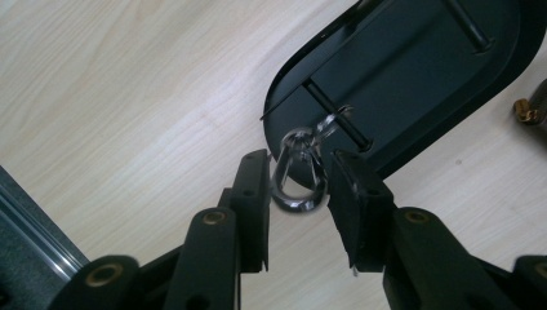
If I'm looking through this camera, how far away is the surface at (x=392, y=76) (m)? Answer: 0.291 m
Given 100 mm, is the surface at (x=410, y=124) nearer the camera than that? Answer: no
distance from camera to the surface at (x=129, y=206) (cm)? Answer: 31.8 cm
